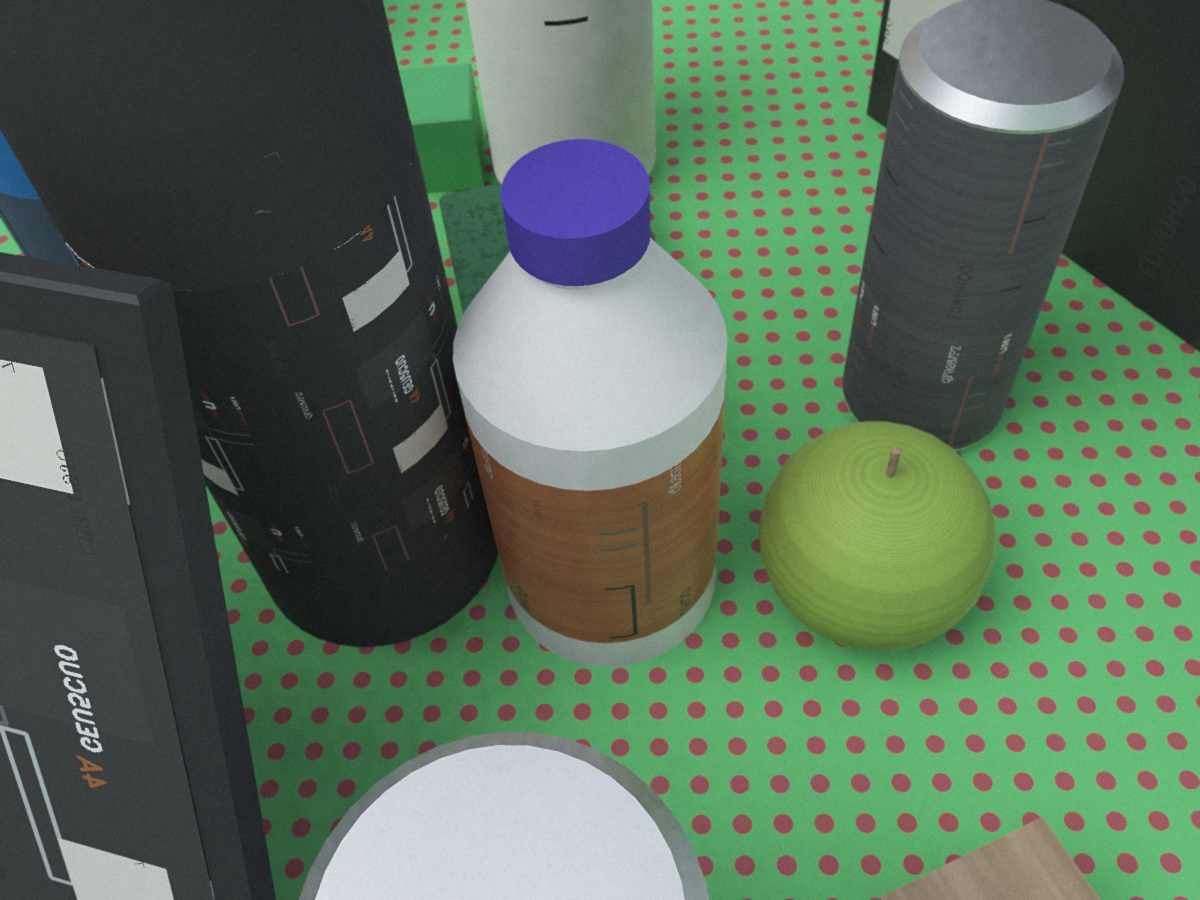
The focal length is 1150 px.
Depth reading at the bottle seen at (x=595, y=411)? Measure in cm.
From the look of it, the bottle seen at (x=595, y=411) is 24.5 centimetres from the camera.
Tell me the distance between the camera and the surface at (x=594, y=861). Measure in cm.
Along the camera's viewing axis, the surface at (x=594, y=861) is 17.9 centimetres out.
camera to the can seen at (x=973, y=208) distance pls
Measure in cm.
In this image, the depth of the can seen at (x=973, y=208) is roughly 28.6 centimetres.
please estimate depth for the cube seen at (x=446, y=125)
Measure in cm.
The camera is separated from the cube seen at (x=446, y=125) by 43.4 centimetres.
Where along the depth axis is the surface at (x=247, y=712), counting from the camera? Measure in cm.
The distance from the camera to the surface at (x=247, y=712) is 33.0 centimetres.
